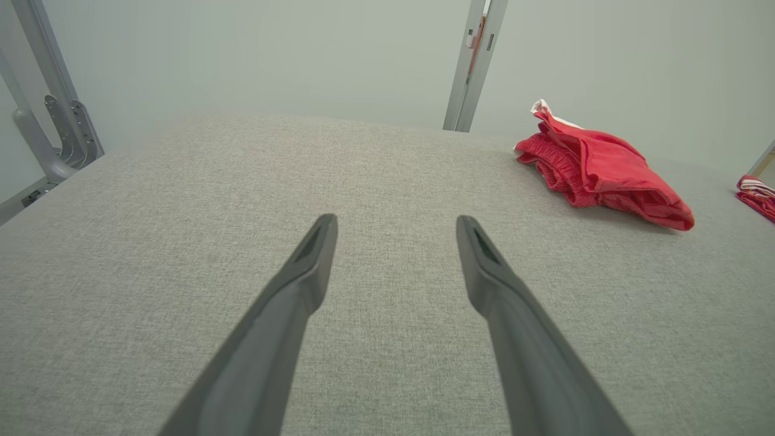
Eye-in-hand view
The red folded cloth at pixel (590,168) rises 5cm from the table.
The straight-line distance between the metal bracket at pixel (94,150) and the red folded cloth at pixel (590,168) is 118cm.
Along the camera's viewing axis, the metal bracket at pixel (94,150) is 81cm out.
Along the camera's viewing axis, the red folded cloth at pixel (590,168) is 29cm out.
